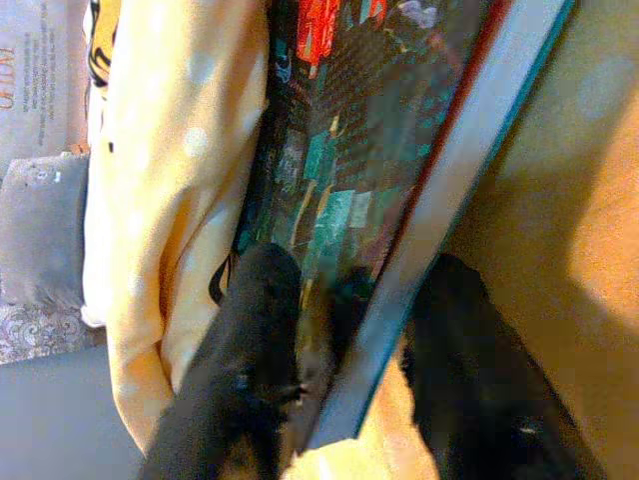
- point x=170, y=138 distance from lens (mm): 154
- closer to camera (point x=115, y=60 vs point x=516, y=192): point x=516, y=192
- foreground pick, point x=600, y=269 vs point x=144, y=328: point x=600, y=269
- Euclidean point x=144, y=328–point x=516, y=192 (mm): 168
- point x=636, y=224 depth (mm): 71
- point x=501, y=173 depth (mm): 82
